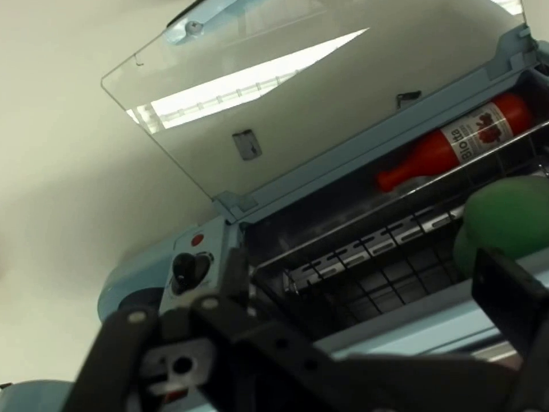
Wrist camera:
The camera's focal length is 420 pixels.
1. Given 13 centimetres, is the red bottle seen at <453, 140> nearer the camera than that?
no
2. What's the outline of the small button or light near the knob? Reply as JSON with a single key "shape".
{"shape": "round"}
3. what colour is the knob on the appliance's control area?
Black
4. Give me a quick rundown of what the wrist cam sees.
A light blue appliance with a clear lid raised sits against a pale surface. Inside it are a wire rack, a red container with a printed label and a rounded green object. Dark gripper parts fill the bottom of the view, and a bright light reflects in the lid.
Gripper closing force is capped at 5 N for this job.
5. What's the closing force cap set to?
The closing force is capped at 5 N.
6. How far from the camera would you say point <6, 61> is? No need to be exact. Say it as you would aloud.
thirty-one centimetres
